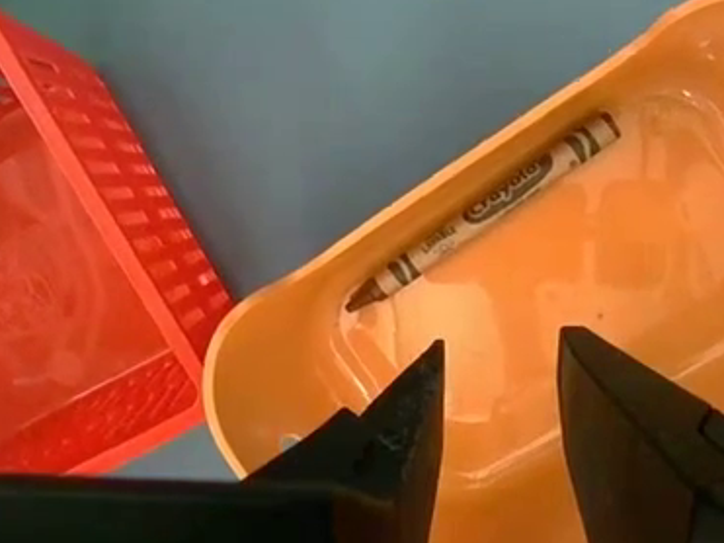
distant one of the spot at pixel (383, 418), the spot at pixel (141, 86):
The spot at pixel (141, 86).
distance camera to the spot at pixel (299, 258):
0.196 metres.
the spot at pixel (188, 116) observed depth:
0.193 metres.
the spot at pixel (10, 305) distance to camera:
0.212 metres.
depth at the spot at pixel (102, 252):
0.202 metres.
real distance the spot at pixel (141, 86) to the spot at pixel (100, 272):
0.058 metres.
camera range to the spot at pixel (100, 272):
0.203 metres.
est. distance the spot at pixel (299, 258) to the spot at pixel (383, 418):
0.127 metres.
